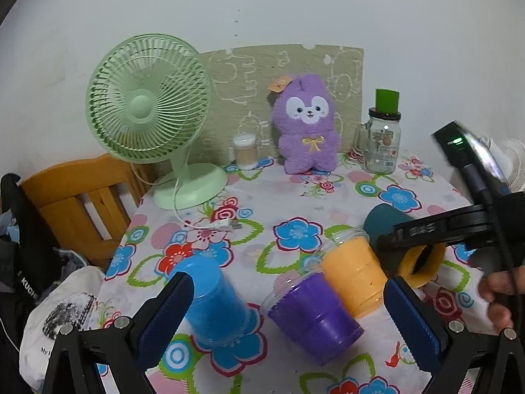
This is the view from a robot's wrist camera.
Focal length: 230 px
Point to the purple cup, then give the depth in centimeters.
[314, 315], 18 cm
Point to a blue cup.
[214, 306]
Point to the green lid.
[387, 101]
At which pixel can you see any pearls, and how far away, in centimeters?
I'd need a view that shows the pearls, and this one doesn't.
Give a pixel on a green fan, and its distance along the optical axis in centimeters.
[147, 101], 26 cm
